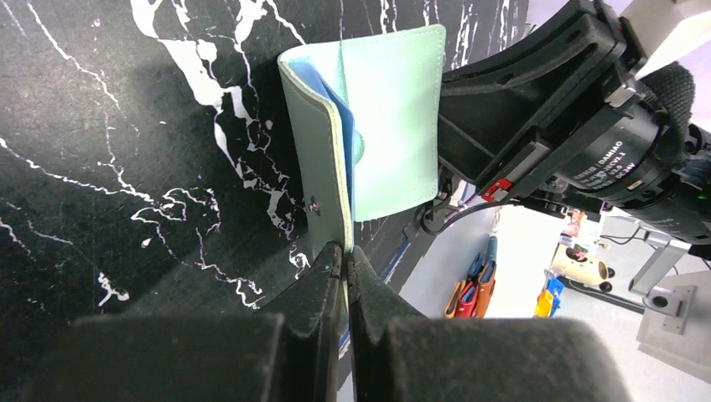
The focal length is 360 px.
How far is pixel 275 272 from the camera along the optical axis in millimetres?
203

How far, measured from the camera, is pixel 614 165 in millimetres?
186

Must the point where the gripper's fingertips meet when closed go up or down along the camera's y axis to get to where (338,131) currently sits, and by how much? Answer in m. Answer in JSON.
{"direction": "up", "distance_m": 0.042}

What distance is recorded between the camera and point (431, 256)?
463mm

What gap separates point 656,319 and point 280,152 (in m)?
0.909

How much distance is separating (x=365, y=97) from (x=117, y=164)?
114 millimetres

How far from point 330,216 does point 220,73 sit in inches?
2.73

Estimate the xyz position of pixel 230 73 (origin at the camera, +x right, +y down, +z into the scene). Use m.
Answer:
(-0.047, -0.052, 0.142)

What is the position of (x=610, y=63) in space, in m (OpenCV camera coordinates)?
(0.114, -0.062, 0.156)

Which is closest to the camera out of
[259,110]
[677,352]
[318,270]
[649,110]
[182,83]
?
[318,270]

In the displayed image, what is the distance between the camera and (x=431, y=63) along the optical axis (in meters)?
0.197

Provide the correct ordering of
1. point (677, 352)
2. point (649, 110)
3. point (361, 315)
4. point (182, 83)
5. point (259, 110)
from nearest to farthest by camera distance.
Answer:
point (361, 315), point (182, 83), point (259, 110), point (649, 110), point (677, 352)

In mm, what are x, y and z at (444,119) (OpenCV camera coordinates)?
(57, -50, 214)

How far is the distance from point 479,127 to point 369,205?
3.08 inches

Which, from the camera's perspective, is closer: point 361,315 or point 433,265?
point 361,315

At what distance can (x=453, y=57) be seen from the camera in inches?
13.11

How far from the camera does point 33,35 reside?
9.1 centimetres

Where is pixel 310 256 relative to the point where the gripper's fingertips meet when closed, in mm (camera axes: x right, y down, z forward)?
(-22, 15, 79)

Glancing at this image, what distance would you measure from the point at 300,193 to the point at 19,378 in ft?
0.434

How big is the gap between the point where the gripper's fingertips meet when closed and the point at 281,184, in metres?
0.056

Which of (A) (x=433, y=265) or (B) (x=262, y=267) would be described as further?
(A) (x=433, y=265)

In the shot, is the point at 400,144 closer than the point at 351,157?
No

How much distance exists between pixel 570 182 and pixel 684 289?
0.707 metres

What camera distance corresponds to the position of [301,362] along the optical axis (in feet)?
0.154

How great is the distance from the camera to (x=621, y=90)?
14.6 centimetres

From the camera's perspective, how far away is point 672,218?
0.199m

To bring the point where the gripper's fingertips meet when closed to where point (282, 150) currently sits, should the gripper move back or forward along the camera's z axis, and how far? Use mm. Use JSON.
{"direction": "forward", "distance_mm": 30}
